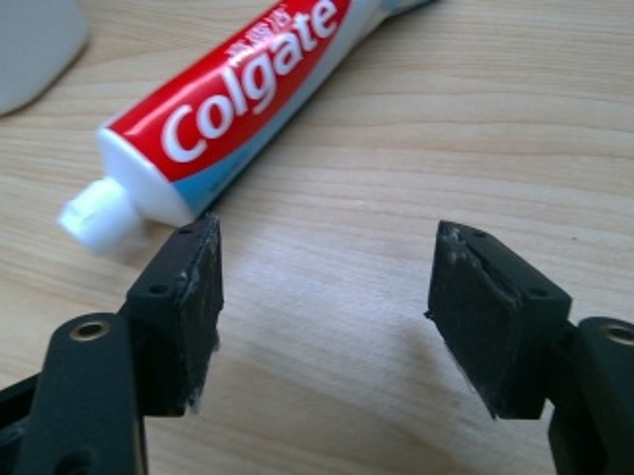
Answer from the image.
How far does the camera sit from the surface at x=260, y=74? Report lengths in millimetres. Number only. 123
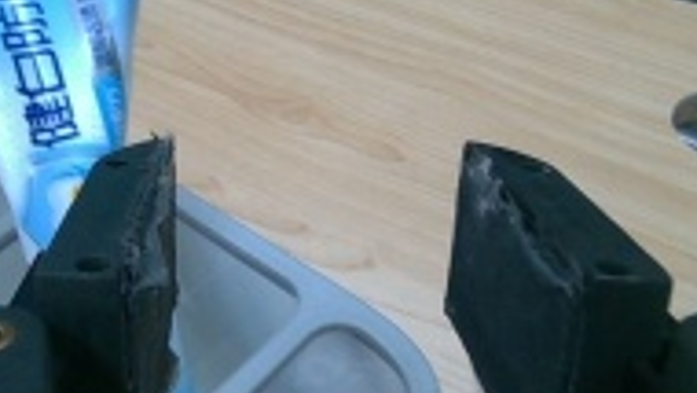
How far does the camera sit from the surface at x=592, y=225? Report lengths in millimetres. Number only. 85
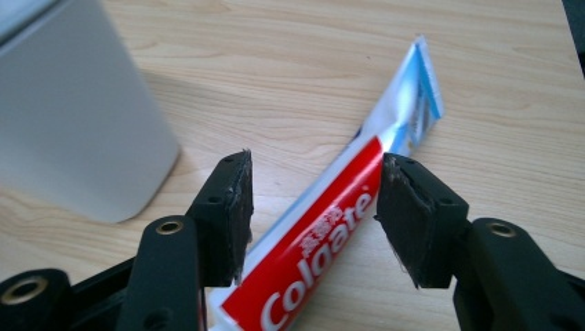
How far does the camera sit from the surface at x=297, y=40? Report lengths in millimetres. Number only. 257
